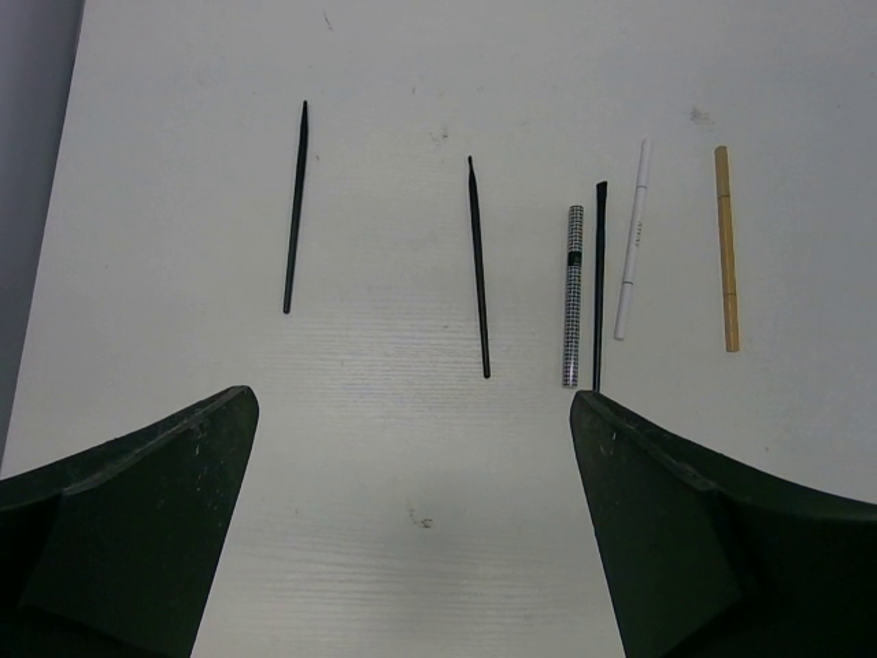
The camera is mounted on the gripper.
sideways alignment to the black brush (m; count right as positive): 0.036
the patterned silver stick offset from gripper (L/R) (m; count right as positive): 0.102
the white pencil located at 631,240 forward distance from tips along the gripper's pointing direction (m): 0.212
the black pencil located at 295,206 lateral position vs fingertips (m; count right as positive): -0.094
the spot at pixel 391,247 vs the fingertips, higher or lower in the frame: higher
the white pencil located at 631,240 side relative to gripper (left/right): right
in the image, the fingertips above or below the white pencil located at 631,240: below
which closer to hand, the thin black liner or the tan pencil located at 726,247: thin black liner
